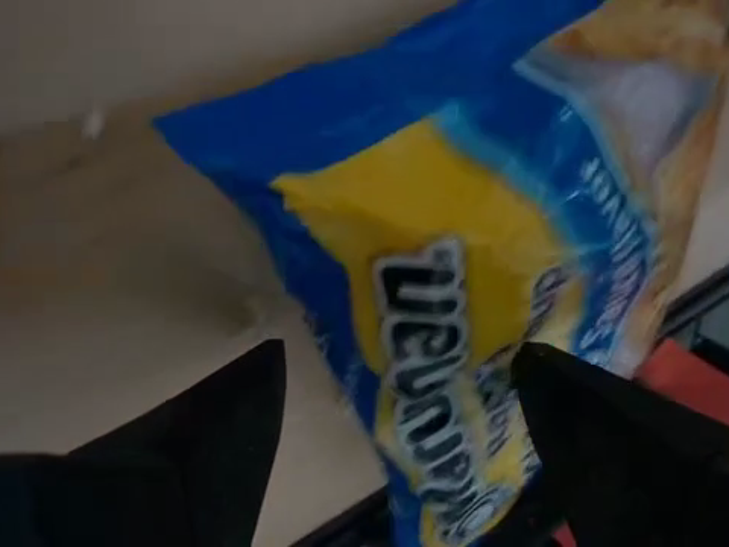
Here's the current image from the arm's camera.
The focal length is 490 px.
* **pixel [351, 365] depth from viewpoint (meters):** 0.088
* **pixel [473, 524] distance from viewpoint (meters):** 0.127
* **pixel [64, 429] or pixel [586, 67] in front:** pixel [586, 67]
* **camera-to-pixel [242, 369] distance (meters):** 0.085
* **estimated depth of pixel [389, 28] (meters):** 0.100
